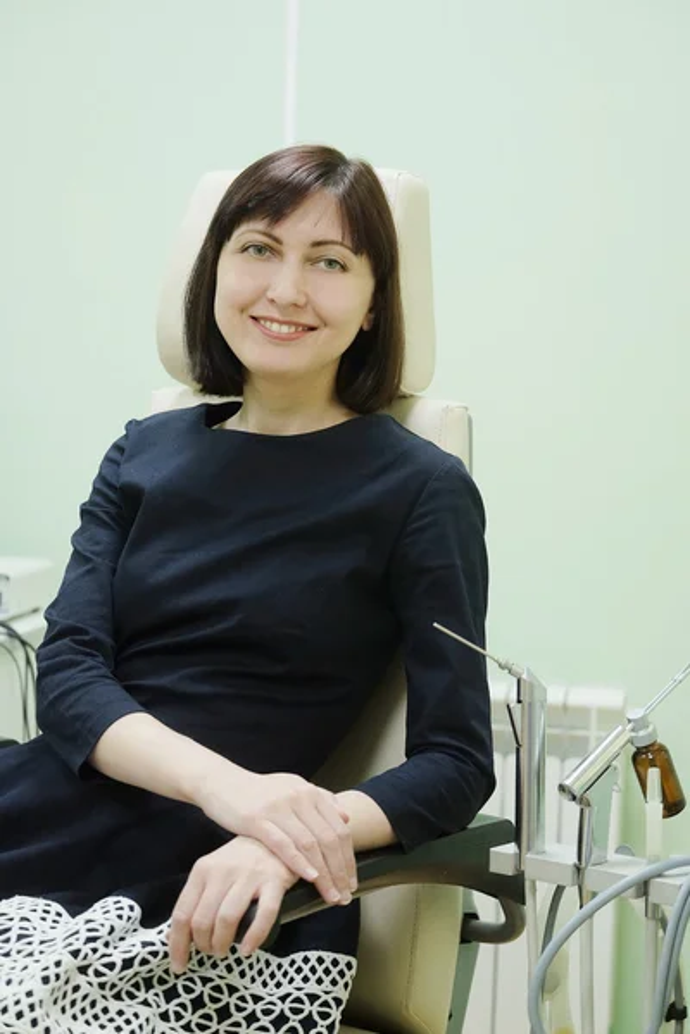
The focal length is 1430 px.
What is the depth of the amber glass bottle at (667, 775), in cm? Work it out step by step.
Edge pixels: (644, 742), (671, 818)
Real size ≈ 7.4 cm
Size in the image = √((671 - 644)² + (818 - 742)²) = 81 px
Distance = focal length · real size / size in the image = 1430 · 7.4 / 81 = 130.6 cm
